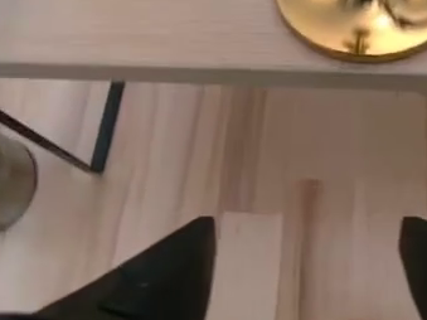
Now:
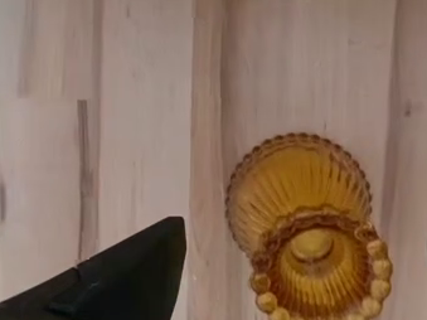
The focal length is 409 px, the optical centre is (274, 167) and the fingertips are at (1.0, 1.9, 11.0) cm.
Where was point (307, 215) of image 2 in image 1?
out of view
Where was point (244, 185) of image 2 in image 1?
out of view
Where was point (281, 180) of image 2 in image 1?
out of view
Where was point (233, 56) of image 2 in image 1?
[309, 260]
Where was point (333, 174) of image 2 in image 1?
out of view
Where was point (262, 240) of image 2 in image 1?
out of view
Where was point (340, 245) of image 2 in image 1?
out of view
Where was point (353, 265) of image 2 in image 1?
out of view
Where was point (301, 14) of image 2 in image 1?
[360, 227]
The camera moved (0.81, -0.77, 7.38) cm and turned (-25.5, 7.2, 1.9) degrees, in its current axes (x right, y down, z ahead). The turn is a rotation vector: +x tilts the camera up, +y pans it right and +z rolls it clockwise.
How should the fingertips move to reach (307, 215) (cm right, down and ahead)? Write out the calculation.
Match in image 1: out of view, so can't triangulate
Estimated depth ≈ 11.8 cm
Right of the camera = (x − centre x) × depth ÷ focal length = (307 − 274) × 11.8 ÷ 409 = 1.0 cm
Down from the camera = (y − centre y) × depth ÷ focal length = (215 − 167) × 11.8 ÷ 409 = 1.4 cm
From the fingertips = (right, down, depth) − fingertips = (1.0, 1.4, 11.8) − (1.0, 1.9, 11.0) = (0.0, -0.5, 0.8) cm
Between the fingers? maybe
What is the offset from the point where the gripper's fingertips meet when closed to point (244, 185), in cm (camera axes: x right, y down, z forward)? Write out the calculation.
Match in image 1: out of view, so can't triangulate
Estimated depth ≈ 17.7 cm
Right of the camera = (x − centre x) × depth ÷ focal length = (244 − 274) × 17.7 ÷ 409 = -1.3 cm
Down from the camera = (y − centre y) × depth ÷ focal length = (185 − 167) × 17.7 ÷ 409 = 0.8 cm
From the fingertips = (right, down, depth) − fingertips = (-1.3, 0.8, 17.7) − (1.0, 1.9, 11.0) = (-2.3, -1.1, 6.7) cm
Between the fingers? no
